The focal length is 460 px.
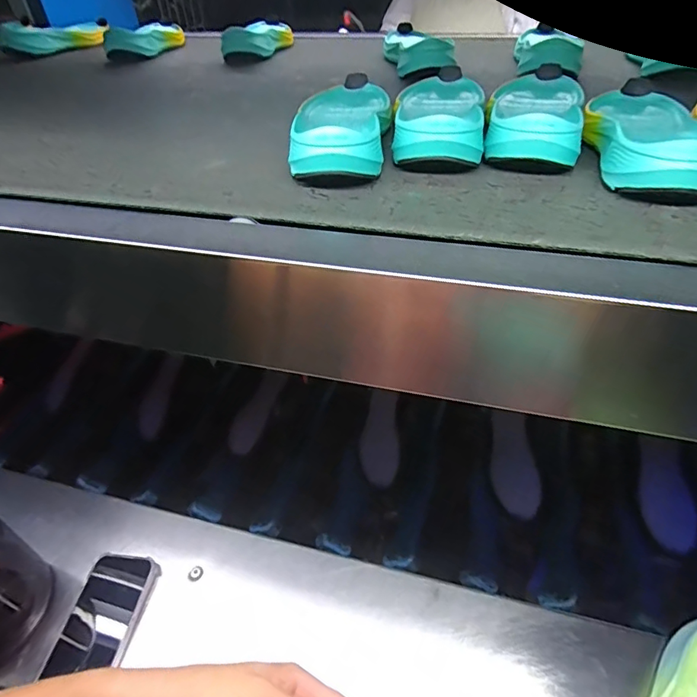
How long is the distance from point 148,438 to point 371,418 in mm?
371

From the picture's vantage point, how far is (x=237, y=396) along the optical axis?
0.81 m

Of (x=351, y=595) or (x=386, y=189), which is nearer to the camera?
(x=386, y=189)

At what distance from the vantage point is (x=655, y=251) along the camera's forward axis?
0.915ft

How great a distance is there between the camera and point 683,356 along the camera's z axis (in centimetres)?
58.7

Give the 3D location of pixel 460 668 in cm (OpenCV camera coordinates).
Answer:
(11.5, 32.8, 47.5)

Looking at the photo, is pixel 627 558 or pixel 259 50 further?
pixel 259 50

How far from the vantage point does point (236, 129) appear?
1.615 ft

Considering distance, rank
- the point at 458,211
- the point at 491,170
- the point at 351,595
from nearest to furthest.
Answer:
the point at 458,211 < the point at 491,170 < the point at 351,595

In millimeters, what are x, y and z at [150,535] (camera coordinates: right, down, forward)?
(-249, 236, 585)

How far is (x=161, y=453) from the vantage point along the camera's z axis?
75.6 cm

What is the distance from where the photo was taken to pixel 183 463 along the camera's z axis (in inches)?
29.66

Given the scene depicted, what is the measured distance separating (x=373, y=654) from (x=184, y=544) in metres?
0.26

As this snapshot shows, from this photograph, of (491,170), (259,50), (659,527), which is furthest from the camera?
(259,50)

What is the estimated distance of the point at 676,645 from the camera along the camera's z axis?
46.0 centimetres

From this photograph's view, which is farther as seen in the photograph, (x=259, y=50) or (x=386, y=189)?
(x=259, y=50)

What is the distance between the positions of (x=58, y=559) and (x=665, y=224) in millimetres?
708

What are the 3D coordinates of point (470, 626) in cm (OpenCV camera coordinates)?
(13.1, 29.8, 49.7)

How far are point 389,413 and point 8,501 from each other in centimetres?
55.2

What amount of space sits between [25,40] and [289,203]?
83.6 cm

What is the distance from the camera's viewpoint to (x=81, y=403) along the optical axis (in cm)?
84.9

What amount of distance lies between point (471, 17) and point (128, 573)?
1.32 meters

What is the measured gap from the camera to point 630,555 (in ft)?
2.01
